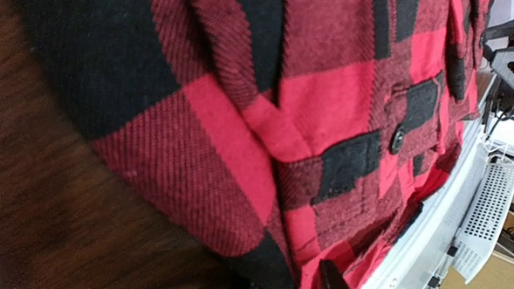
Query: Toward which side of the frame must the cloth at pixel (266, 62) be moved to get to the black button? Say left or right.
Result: right
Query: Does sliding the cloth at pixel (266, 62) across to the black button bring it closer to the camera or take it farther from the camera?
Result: farther
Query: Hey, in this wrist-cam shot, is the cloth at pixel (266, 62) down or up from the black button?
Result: up
